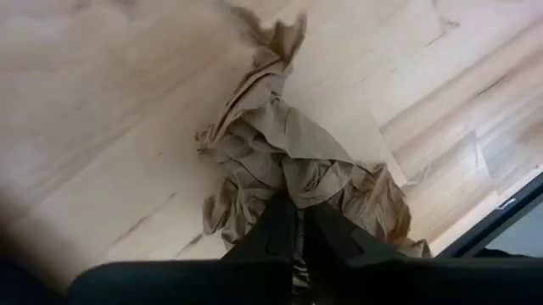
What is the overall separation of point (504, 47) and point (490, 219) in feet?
0.278

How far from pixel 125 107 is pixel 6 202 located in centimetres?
4.8

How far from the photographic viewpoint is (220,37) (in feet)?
0.271

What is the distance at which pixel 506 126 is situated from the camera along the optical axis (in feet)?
0.393

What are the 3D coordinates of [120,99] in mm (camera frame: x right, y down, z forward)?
(-46, -17, 82)

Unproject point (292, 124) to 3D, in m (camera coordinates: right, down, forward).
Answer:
(0.006, -0.010, 0.088)

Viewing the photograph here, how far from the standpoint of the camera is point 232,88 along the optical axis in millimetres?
88

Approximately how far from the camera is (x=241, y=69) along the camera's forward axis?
0.087 metres

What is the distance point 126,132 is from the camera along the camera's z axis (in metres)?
0.086

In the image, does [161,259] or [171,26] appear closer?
[171,26]

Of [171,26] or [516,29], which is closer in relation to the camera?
[171,26]

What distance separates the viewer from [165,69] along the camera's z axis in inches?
3.24

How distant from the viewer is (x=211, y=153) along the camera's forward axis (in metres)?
0.090

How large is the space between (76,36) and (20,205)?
0.056m

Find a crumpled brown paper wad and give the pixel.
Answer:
(280, 152)

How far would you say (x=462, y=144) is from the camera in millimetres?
118

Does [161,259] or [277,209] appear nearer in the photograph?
[277,209]

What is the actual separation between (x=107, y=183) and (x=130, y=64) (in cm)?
3.9
